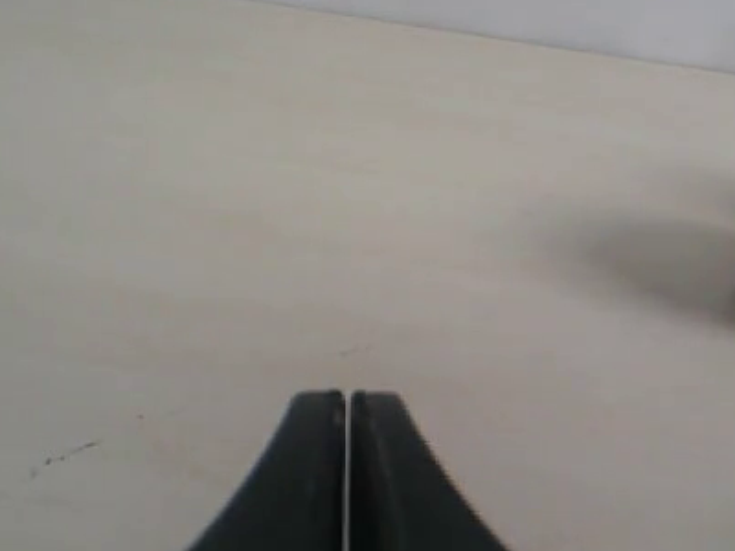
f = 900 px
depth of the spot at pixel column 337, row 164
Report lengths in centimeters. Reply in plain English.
Around 49.9 cm.

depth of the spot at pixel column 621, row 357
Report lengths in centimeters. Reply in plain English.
Around 39.8 cm.

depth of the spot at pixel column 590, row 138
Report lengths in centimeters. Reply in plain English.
Around 55.2 cm.

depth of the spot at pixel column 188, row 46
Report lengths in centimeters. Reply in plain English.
Around 59.3 cm.

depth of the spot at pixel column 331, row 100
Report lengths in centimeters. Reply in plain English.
Around 55.7 cm.

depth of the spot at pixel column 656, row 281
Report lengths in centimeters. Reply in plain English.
Around 44.2 cm.

